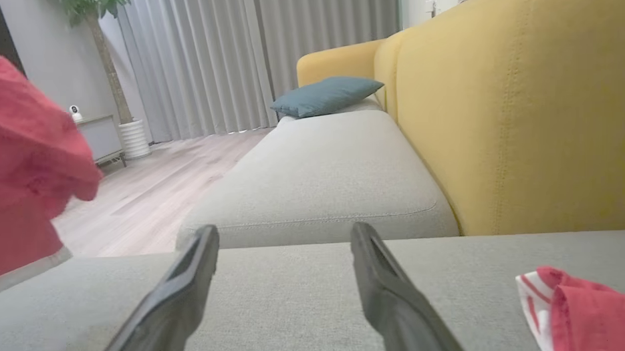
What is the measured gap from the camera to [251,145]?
3.032m

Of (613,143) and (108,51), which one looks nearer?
(613,143)

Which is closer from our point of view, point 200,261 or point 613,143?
point 200,261

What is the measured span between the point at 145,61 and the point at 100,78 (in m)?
0.648

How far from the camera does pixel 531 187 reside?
48.8 cm

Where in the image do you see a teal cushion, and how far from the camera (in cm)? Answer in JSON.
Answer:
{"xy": [327, 95], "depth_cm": 171.3}

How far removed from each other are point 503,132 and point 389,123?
0.805 m

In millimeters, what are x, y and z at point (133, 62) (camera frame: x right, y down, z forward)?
(-2100, -1333, 3797)

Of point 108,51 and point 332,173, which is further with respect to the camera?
point 108,51

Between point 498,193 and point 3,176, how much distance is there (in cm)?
59.3

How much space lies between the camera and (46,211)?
0.869 feet

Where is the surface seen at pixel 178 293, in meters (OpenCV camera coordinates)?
(-0.032, 0.029, 0.075)

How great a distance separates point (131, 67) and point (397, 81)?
3.516 metres

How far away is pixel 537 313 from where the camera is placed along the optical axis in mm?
255

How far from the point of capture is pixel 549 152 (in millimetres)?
467

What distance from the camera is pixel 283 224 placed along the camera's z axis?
611 mm

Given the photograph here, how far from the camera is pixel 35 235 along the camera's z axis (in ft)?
0.852

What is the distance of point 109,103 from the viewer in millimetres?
3358
